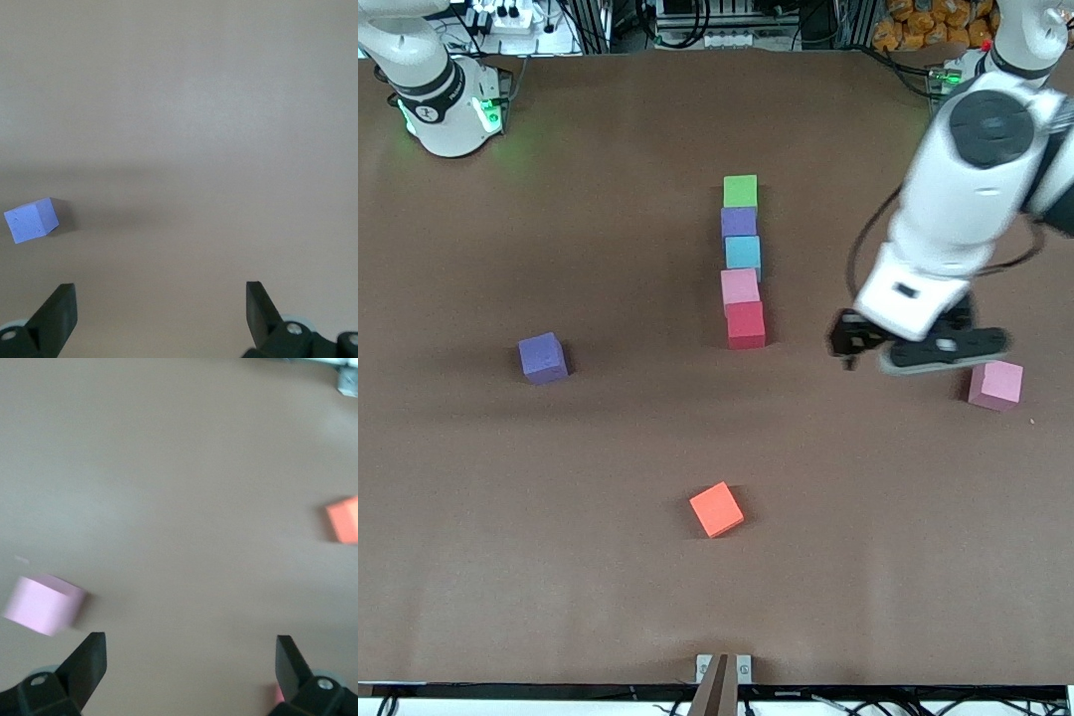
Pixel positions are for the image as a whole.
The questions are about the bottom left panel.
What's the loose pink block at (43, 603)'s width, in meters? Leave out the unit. 0.110
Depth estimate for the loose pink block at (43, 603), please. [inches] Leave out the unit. 15.8
